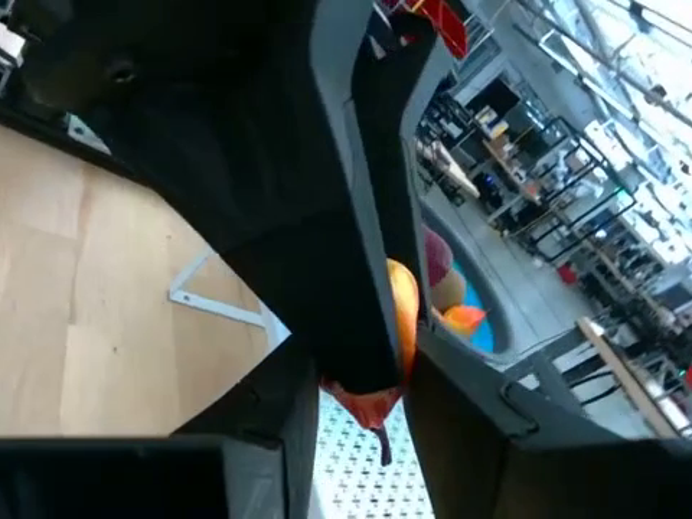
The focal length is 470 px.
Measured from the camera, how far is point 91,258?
0.38 metres

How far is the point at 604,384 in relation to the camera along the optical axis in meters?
3.13

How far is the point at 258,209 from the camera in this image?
7.7 centimetres

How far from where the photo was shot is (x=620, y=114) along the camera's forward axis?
16.384 feet

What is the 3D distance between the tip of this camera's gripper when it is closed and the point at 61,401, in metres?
0.28

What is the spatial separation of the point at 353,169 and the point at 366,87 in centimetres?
5.0

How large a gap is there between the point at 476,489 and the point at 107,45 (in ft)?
0.28

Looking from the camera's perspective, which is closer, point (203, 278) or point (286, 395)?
point (286, 395)

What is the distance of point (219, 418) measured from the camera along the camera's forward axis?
6.1cm

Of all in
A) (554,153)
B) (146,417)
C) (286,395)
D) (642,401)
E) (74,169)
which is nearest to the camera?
(286,395)

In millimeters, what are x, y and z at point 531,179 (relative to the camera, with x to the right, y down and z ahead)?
(1930, -840, 5034)

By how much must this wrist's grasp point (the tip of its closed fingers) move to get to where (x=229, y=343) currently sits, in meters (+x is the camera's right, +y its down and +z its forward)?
(-0.117, 0.064, 0.338)

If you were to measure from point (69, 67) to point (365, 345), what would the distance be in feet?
0.22

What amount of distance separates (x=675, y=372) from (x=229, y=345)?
2851mm

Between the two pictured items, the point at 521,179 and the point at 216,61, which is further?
the point at 521,179

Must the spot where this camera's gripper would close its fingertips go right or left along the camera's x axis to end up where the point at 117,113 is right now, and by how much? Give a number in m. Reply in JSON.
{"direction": "left", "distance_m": 0.041}

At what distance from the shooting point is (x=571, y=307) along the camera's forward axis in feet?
15.90

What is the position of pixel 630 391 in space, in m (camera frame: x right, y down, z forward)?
(1.409, 0.657, 2.402)

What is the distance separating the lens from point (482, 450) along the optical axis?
0.213ft

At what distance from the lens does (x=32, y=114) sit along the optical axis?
1.331 feet

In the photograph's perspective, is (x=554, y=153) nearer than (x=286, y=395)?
No

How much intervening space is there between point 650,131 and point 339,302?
19.148 ft

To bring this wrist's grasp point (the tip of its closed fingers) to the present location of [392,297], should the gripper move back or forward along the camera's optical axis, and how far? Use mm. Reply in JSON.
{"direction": "back", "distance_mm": 25}

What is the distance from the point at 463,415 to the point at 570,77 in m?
5.84

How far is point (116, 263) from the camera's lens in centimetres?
40.0

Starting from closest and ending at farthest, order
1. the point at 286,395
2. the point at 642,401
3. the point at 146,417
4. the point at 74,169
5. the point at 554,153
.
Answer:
the point at 286,395, the point at 146,417, the point at 74,169, the point at 642,401, the point at 554,153

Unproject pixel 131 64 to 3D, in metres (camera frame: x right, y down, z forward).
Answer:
(-0.034, -0.031, 0.071)
